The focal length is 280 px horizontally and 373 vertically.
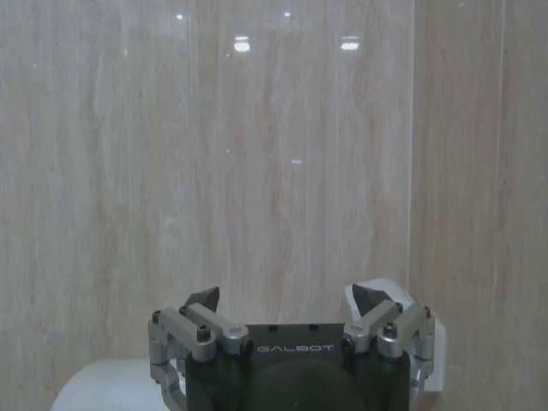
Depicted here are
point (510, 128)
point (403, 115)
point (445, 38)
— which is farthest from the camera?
point (403, 115)

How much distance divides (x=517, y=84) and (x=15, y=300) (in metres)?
0.949

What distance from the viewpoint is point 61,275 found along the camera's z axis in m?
0.618

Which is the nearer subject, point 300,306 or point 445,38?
point 445,38

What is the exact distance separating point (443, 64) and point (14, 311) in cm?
94.9

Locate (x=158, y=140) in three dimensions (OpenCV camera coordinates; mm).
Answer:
(-252, -112, 592)

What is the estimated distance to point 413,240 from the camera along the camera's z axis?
1.811 ft

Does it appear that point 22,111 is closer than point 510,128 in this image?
No

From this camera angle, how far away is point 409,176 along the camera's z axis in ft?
1.844

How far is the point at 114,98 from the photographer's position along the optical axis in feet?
1.945

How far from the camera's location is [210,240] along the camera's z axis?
1.961ft

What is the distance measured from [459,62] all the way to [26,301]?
3.024 feet

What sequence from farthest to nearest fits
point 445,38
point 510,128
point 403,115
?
1. point 403,115
2. point 445,38
3. point 510,128

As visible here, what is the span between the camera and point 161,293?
0.608 m

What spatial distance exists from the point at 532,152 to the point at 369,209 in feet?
0.989

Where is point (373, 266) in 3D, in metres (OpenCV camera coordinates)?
(0.202, 0.087, 0.574)

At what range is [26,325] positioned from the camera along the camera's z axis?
0.623 metres

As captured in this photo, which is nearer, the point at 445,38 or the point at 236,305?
the point at 445,38

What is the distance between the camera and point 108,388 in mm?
474

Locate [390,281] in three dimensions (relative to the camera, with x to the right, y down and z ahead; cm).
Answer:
(23.6, 10.9, 57.1)

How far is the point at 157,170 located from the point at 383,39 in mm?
510

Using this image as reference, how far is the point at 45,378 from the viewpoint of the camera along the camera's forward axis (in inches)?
24.35

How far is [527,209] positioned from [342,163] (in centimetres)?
32.1
